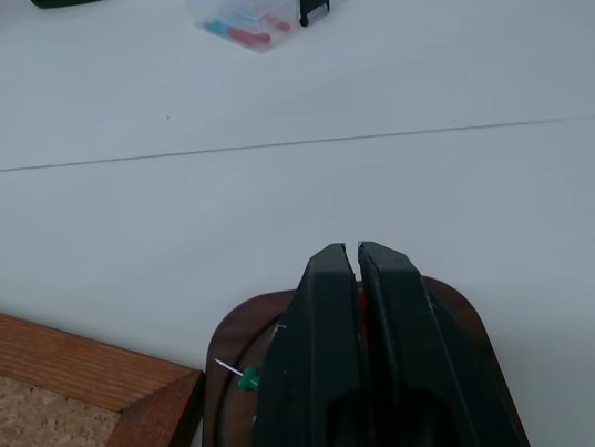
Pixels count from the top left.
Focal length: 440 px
### If I'm looking through this camera, how far away is the tray at (463, 335)? Round it. Use a full sentence.
From where the picture was taken, the tray at (463, 335) is about 7 cm away.

### I want the one farther from the camera, the spot at pixel (33, 353) or the spot at pixel (2, 298). Use a full sentence.
Out of the spot at pixel (33, 353) and the spot at pixel (2, 298), the one further from the camera is the spot at pixel (2, 298).

### Can you tell how far the spot at pixel (511, 135) is from the camera? Round it. Answer in a sentence.
The distance between the camera and the spot at pixel (511, 135) comes out to 22 cm.

